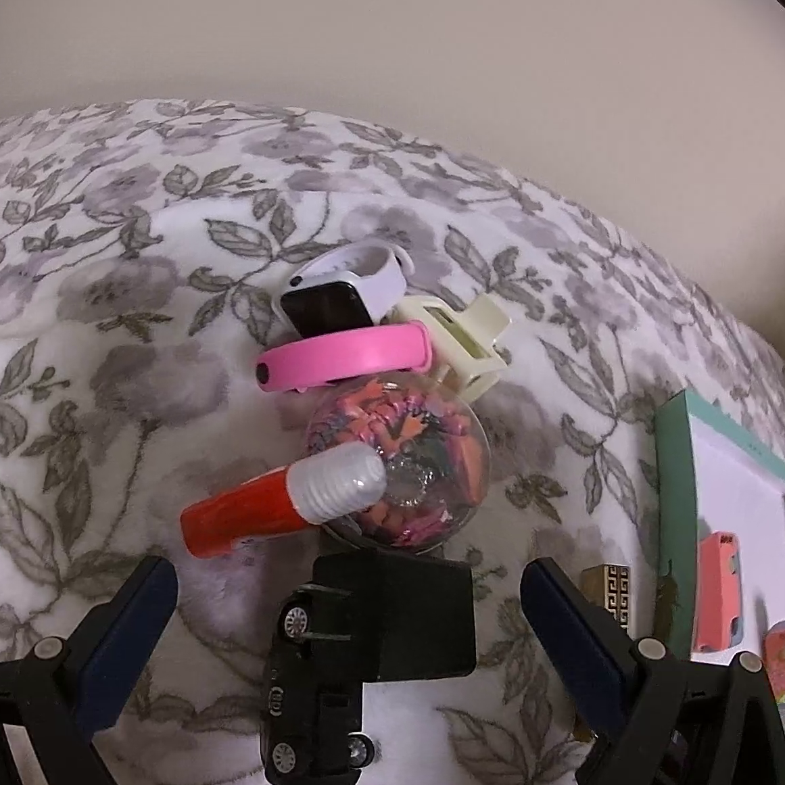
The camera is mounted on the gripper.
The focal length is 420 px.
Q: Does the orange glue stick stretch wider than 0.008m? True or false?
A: True
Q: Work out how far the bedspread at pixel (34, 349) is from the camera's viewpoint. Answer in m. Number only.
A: 0.165
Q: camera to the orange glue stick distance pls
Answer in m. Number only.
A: 0.107
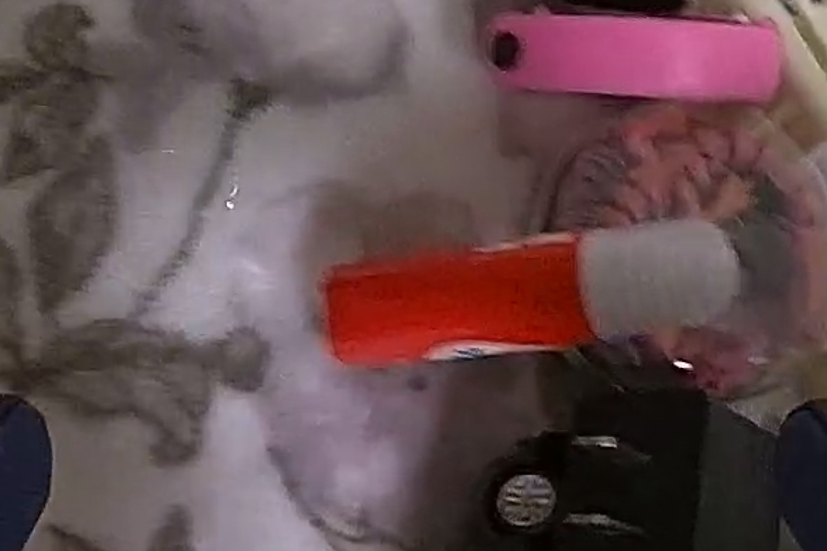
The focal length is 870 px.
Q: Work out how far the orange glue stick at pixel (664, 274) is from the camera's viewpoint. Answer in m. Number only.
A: 0.135
